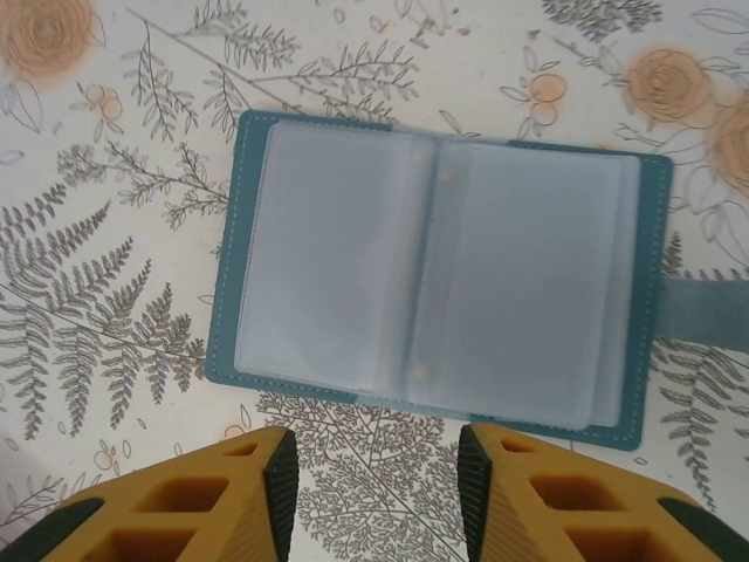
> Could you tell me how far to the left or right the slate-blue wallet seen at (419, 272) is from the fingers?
Right by 1.5 centimeters
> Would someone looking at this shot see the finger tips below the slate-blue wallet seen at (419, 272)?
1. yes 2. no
1. yes
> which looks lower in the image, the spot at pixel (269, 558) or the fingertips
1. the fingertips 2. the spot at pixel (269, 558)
2. the spot at pixel (269, 558)
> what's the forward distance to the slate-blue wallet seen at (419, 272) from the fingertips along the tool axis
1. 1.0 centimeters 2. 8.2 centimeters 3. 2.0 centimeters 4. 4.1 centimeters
2. 8.2 centimeters
